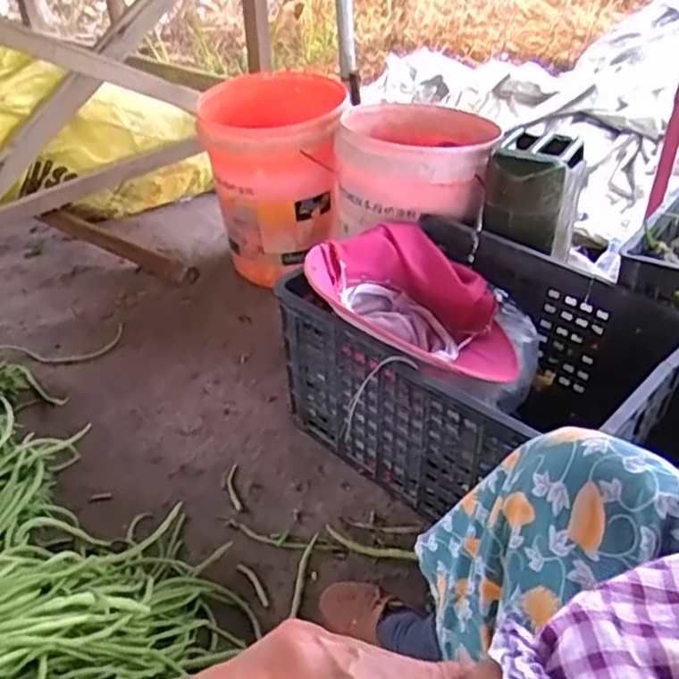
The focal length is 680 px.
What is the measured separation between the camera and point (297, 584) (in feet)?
2.842

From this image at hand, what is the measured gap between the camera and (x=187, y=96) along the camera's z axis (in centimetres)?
158.9

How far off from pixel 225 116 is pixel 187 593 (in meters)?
1.068

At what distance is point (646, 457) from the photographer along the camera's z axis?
463 mm

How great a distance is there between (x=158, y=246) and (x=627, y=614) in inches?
56.16

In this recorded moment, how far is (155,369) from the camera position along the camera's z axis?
1276 millimetres

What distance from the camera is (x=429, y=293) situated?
1.088m

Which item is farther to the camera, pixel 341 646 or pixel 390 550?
pixel 390 550

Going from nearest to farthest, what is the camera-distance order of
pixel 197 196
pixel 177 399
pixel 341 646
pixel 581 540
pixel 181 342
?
1. pixel 341 646
2. pixel 581 540
3. pixel 177 399
4. pixel 181 342
5. pixel 197 196

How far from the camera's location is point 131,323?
1.352 m

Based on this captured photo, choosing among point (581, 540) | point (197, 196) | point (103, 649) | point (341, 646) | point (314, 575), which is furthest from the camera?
point (197, 196)

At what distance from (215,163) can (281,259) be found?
23.6 centimetres

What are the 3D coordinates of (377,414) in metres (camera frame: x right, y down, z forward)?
(0.052, 0.103, 0.937)

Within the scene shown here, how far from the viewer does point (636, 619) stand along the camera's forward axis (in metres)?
0.271

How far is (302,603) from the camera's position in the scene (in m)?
0.834

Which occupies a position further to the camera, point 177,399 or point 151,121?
point 151,121

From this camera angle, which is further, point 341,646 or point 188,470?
point 188,470

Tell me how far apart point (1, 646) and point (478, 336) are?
0.717m

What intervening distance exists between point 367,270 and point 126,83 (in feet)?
2.612

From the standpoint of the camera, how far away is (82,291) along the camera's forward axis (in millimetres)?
1415

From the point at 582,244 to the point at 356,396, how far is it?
6.409 feet

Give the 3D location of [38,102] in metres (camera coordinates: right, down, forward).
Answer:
(-0.616, -0.486, 1.391)

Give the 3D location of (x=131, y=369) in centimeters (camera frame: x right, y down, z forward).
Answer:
(-38.9, 5.6, 127.3)
